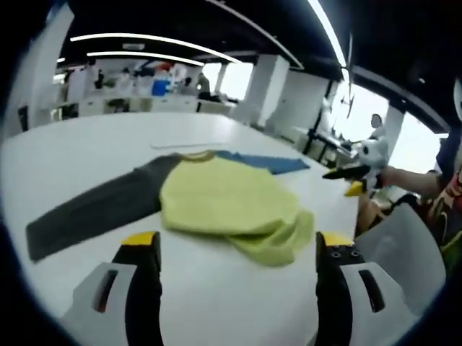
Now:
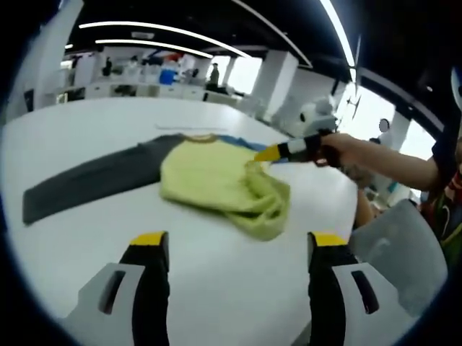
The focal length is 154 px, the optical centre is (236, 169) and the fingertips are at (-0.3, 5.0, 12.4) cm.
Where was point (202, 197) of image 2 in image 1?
[204, 222]
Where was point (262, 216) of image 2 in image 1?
[267, 240]
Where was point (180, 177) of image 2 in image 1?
[181, 203]
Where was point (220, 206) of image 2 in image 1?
[223, 230]
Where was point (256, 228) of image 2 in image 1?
[262, 254]
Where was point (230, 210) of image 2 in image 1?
[234, 233]
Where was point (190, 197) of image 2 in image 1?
[193, 225]
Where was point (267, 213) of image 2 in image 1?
[273, 237]
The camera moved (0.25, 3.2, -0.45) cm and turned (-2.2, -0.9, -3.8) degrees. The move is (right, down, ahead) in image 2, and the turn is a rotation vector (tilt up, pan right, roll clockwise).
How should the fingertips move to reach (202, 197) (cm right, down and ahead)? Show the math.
Match in image 1: (204, 222)
Lens distortion: too large to triangulate
Estimated depth ≈ 24.3 cm
Right of the camera ≈ -5.6 cm
Down from the camera ≈ 4.5 cm
Offset = (right, down, depth) − fingertips = (-5.6, 4.5, 24.3) − (-0.3, 5.0, 12.4) = (-5.3, -0.5, 11.9) cm
Between the fingers? no
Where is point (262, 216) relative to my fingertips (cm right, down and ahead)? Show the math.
Match in image 1: (267, 240)
Lens distortion: too large to triangulate
Estimated depth ≈ 21.7 cm
Right of the camera ≈ 3.8 cm
Down from the camera ≈ 6.9 cm
Offset = (right, down, depth) − fingertips = (3.8, 6.9, 21.7) − (-0.3, 5.0, 12.4) = (4.1, 1.9, 9.3) cm
Between the fingers? no
